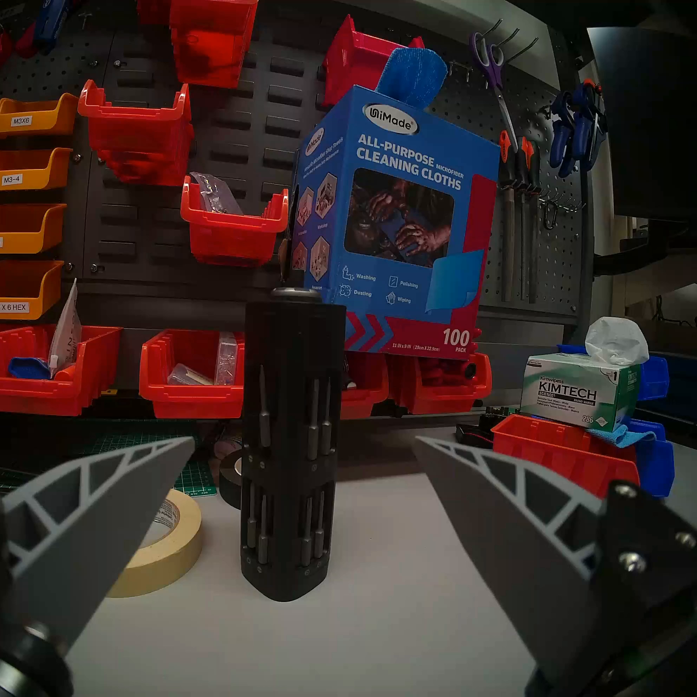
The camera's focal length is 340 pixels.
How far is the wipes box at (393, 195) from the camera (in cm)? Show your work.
Physical size ≈ 23.3 cm
Edge pixels: (373, 351), (406, 104)
Apparent size = √((406 - 373)² + (351 - 104)²) = 249 px
Distance from the camera = focal length × physical size / apparent size = 340 × 23.3 / 249 = 31.8 cm
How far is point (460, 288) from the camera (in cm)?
34.3
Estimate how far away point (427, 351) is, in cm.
34.6
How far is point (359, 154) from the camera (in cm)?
28.4
